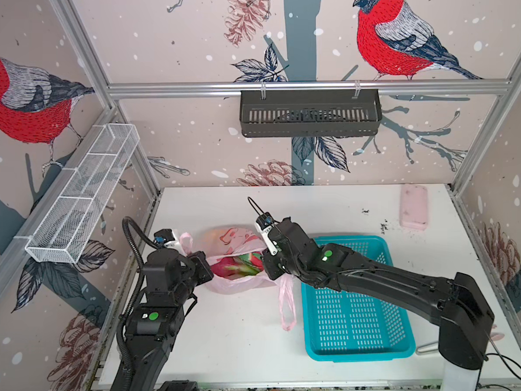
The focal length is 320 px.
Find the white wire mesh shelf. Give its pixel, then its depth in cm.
(61, 237), 71.1 cm
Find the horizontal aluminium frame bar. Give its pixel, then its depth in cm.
(113, 89), 95.7 cm
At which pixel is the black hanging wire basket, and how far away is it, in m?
(263, 115), 0.973 m
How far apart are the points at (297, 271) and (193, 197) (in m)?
0.756
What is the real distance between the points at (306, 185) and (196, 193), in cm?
43.7
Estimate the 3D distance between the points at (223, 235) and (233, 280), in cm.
20.0
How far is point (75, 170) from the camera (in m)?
0.787
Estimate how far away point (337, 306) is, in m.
0.930
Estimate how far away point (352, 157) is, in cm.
120.6
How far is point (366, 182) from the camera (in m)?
1.274
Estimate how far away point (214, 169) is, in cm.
124.2
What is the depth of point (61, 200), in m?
0.736
